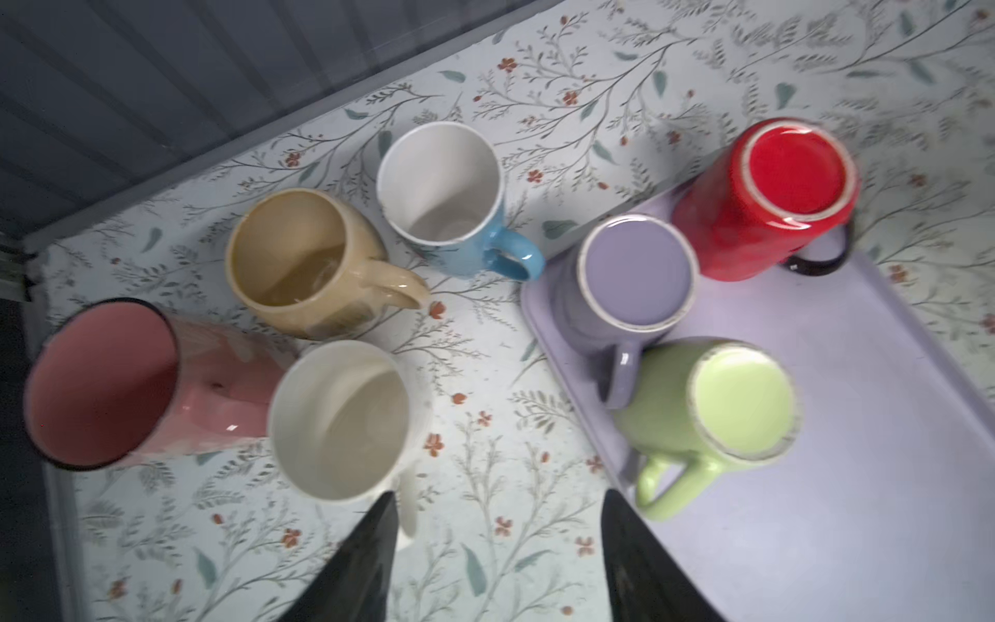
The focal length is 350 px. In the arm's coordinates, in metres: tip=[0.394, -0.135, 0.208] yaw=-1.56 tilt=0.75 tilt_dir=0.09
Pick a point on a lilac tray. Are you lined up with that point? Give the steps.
Lilac tray: at (862, 485)
Going straight down, the gripper lands at: (513, 451)
Gap right in the picture ~ 0.259 m
Gap up in the picture ~ -0.024 m
Picture right, in the arm's axes = (cos(yaw), sin(yaw)) = (cos(-1.56), sin(-1.56)) = (0.011, -1.000)
Picture up, in the arm's axes = (-sin(yaw), cos(yaw)) = (1.000, 0.011)
Move = gap right * picture right + gap up * picture up = 0.259 * (0.011, -1.000) + (-0.024) * (1.000, 0.011) = (-0.021, -0.259) m
Target = tip + move = (0.394, -0.135) + (-0.021, -0.259) = (0.373, -0.394) m
Distance to move = sqrt((-0.021)**2 + (-0.259)**2) = 0.260 m
Lined up (within 0.02 m)? 0.260 >= 0.02, so no
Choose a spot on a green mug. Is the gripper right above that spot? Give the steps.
Green mug: at (722, 410)
Going straight down, the gripper lands at: (513, 451)
Gap right in the picture ~ 0.111 m
Gap up in the picture ~ 0.026 m
Picture right, in the arm's axes = (cos(yaw), sin(yaw)) = (cos(-1.56), sin(-1.56)) = (0.011, -1.000)
Picture up, in the arm's axes = (-sin(yaw), cos(yaw)) = (1.000, 0.011)
Move = gap right * picture right + gap up * picture up = 0.111 * (0.011, -1.000) + 0.026 * (1.000, 0.011) = (0.027, -0.111) m
Target = tip + move = (0.394, -0.135) + (0.027, -0.111) = (0.421, -0.246) m
Distance to move = sqrt(0.027**2 + (-0.111)**2) = 0.114 m
Lined up (within 0.02 m)? 0.114 >= 0.02, so no
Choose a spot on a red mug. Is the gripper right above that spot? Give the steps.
Red mug: at (770, 198)
Going straight down, the gripper lands at: (513, 451)
Gap right in the picture ~ 0.170 m
Gap up in the picture ~ 0.148 m
Picture right, in the arm's axes = (cos(yaw), sin(yaw)) = (cos(-1.56), sin(-1.56)) = (0.011, -1.000)
Picture up, in the arm's axes = (-sin(yaw), cos(yaw)) = (1.000, 0.011)
Move = gap right * picture right + gap up * picture up = 0.170 * (0.011, -1.000) + 0.148 * (1.000, 0.011) = (0.150, -0.168) m
Target = tip + move = (0.394, -0.135) + (0.150, -0.168) = (0.544, -0.303) m
Distance to move = sqrt(0.150**2 + (-0.168)**2) = 0.225 m
Lined up (within 0.02 m)? 0.225 >= 0.02, so no
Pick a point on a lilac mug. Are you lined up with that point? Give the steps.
Lilac mug: at (635, 275)
Going straight down, the gripper lands at: (513, 451)
Gap right in the picture ~ 0.080 m
Gap up in the picture ~ 0.103 m
Picture right, in the arm's axes = (cos(yaw), sin(yaw)) = (cos(-1.56), sin(-1.56)) = (0.011, -1.000)
Picture up, in the arm's axes = (-sin(yaw), cos(yaw)) = (1.000, 0.011)
Move = gap right * picture right + gap up * picture up = 0.080 * (0.011, -1.000) + 0.103 * (1.000, 0.011) = (0.104, -0.079) m
Target = tip + move = (0.394, -0.135) + (0.104, -0.079) = (0.498, -0.214) m
Distance to move = sqrt(0.104**2 + (-0.079)**2) = 0.131 m
Lined up (within 0.02 m)? 0.131 >= 0.02, so no
